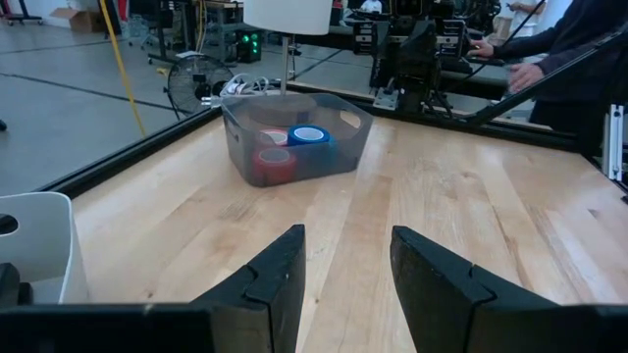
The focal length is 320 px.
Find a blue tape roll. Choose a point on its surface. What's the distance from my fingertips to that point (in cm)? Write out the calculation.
Where the fingertips would meet: at (346, 235), depth ~ 11.0 cm
Blue tape roll: at (304, 133), depth ~ 45.8 cm
Ahead = object depth - fingertip depth = 45.8 - 11.0 = 34.8 cm
Right of the fingertips ~ -2.7 cm
Down from the fingertips ~ -8.5 cm
Straight-line distance = sqrt(ahead**2 + right**2 + down**2) = sqrt(34.8**2 + (-2.7)**2 + (-8.5)**2) = 35.9 cm
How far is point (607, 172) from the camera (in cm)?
57.3
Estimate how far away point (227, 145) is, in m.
0.519
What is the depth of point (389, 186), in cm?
45.9
